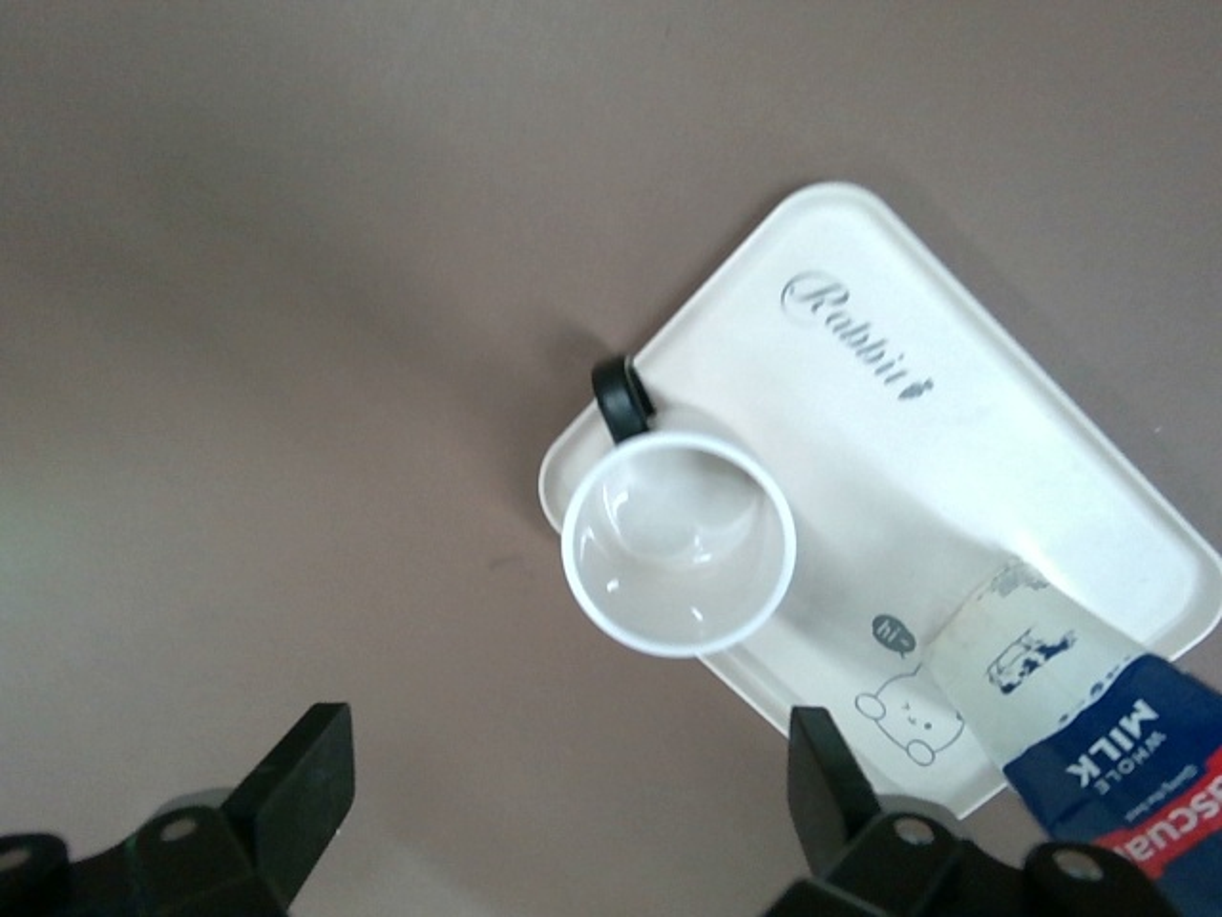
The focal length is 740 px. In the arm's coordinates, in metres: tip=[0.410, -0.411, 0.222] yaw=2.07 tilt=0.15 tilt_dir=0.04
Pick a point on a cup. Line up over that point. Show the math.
Cup: pixel (676, 539)
Going straight down, the gripper lands at: (626, 490)
Gap right in the image ≈ 0.026 m
Gap up in the image ≈ -0.027 m
Image right, in the arm's axes = (cos(yaw), sin(yaw)) = (cos(2.07), sin(2.07)) = (-0.479, 0.878)
Image up, in the arm's axes = (-sin(yaw), cos(yaw)) = (-0.878, -0.479)
Move = gap right × image right + gap up × image up = 0.026 × (-0.479, 0.878) + (-0.027) × (-0.878, -0.479) = (0.011, 0.036) m
Goal = tip + move = (0.410, -0.411) + (0.011, 0.036) = (0.421, -0.375) m
Distance to move = √(0.011² + 0.036²) = 0.038 m
Lined up before moving (within 0.02 m)? 0.038 ≥ 0.02, so no
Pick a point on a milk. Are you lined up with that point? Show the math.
Milk: pixel (1098, 736)
Going straight down, the gripper lands at: (626, 490)
Gap right in the image ≈ 0.177 m
Gap up in the image ≈ -0.060 m
Image right, in the arm's axes = (cos(yaw), sin(yaw)) = (cos(2.07), sin(2.07)) = (-0.479, 0.878)
Image up, in the arm's axes = (-sin(yaw), cos(yaw)) = (-0.878, -0.479)
Move = gap right × image right + gap up × image up = 0.177 × (-0.479, 0.878) + (-0.060) × (-0.878, -0.479) = (-0.032, 0.184) m
Goal = tip + move = (0.410, -0.411) + (-0.032, 0.184) = (0.378, -0.227) m
Distance to move = √((-0.032)² + 0.184²) = 0.187 m
Lined up (within 0.02 m)? 0.187 ≥ 0.02, so no
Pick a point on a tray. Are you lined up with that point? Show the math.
Tray: pixel (1032, 438)
Going straight down, the gripper lands at: (626, 490)
Gap right in the image ≈ 0.201 m
Gap up in the image ≈ 0.027 m
Image right, in the arm's axes = (cos(yaw), sin(yaw)) = (cos(2.07), sin(2.07)) = (-0.479, 0.878)
Image up, in the arm's axes = (-sin(yaw), cos(yaw)) = (-0.878, -0.479)
Move = gap right × image right + gap up × image up = 0.201 × (-0.479, 0.878) + 0.027 × (-0.878, -0.479) = (-0.120, 0.164) m
Goal = tip + move = (0.410, -0.411) + (-0.120, 0.164) = (0.290, -0.247) m
Distance to move = √((-0.120)² + 0.164²) = 0.203 m
Lined up (within 0.02 m)? 0.203 ≥ 0.02, so no
